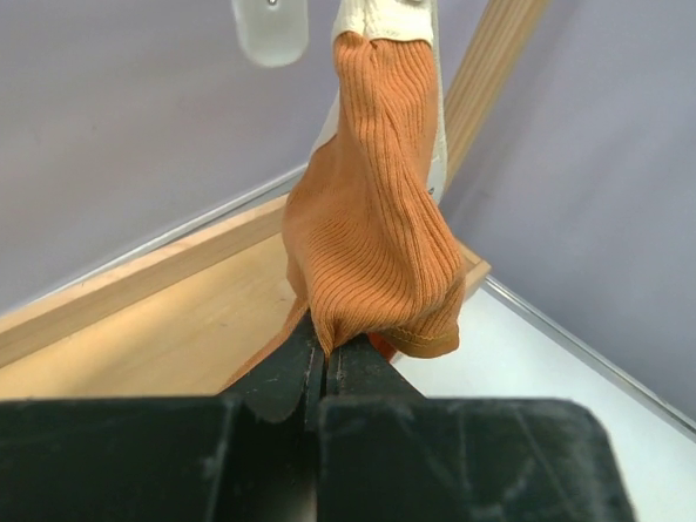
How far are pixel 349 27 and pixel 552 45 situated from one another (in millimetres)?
476

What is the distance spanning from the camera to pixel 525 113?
21.68 inches

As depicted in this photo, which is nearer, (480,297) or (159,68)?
(159,68)

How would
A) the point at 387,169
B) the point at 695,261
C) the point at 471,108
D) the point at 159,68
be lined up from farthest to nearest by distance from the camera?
the point at 695,261
the point at 471,108
the point at 159,68
the point at 387,169

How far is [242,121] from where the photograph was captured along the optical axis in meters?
0.543

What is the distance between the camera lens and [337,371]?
9.0 cm

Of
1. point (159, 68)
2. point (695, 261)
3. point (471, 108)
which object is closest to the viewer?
point (159, 68)

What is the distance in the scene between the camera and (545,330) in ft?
1.975

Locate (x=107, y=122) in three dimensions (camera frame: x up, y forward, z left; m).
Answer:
(0.124, 0.409, 0.215)

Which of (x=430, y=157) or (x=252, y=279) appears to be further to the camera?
(x=252, y=279)

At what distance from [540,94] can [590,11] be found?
0.094 m

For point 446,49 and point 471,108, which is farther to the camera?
point 446,49

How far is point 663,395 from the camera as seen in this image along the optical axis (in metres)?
0.594

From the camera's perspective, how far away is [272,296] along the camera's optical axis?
1.713ft

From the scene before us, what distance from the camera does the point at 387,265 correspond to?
0.110 m

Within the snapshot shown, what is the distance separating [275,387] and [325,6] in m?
0.555

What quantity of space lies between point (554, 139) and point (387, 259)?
0.514 m

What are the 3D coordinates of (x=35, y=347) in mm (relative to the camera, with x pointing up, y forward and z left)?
(-79, 414, 283)

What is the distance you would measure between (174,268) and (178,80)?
0.188 metres

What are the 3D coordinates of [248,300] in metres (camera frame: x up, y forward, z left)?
(-0.044, 0.510, 0.110)

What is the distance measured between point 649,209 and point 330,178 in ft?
1.686

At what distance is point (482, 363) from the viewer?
533 millimetres

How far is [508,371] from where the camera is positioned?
1.751ft
